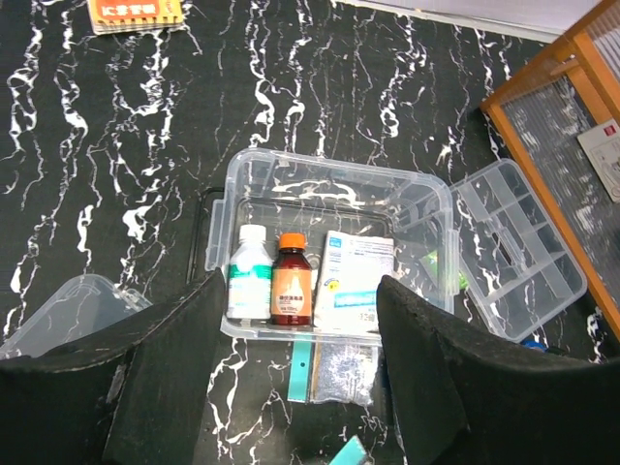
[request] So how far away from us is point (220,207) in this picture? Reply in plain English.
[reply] Roughly 32.6 cm from the viewpoint.
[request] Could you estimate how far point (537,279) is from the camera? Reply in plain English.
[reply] Its depth is about 49.9 cm.
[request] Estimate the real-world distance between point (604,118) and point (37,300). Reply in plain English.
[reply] That's roughly 77.8 cm.
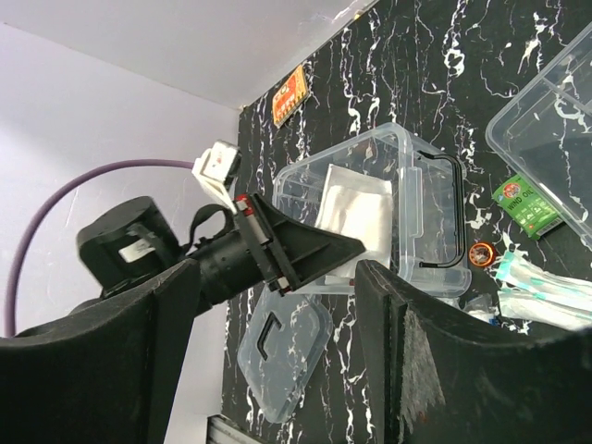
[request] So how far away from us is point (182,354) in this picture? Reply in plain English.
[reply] Roughly 12.4 cm from the viewpoint.
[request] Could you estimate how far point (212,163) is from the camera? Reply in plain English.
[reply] Its depth is about 33.8 cm.
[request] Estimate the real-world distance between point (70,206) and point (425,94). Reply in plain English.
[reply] That's roughly 65.1 cm.
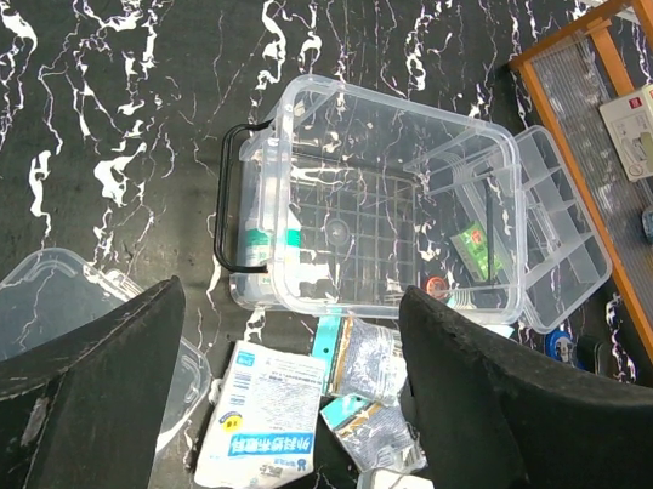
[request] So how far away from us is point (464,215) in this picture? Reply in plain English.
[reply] Roughly 53.2 cm from the viewpoint.
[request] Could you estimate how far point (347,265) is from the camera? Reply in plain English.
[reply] Its depth is about 45.9 cm.
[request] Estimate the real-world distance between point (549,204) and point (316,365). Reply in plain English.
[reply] That's roughly 35.1 cm.
